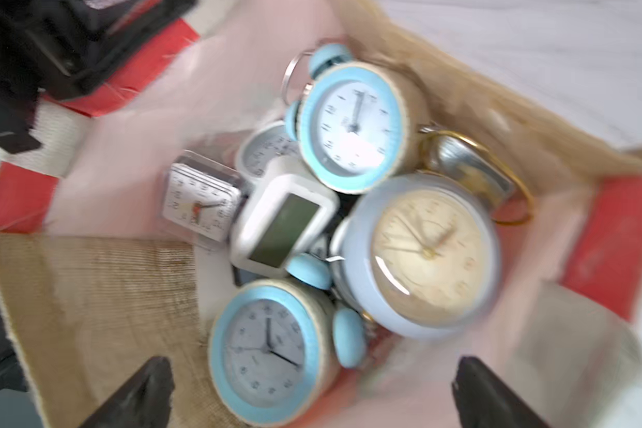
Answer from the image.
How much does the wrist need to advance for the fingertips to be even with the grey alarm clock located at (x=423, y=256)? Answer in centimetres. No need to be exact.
9 cm
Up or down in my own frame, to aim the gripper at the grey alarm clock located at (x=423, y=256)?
down
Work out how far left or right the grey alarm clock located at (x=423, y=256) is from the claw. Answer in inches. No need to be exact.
right: 2 in
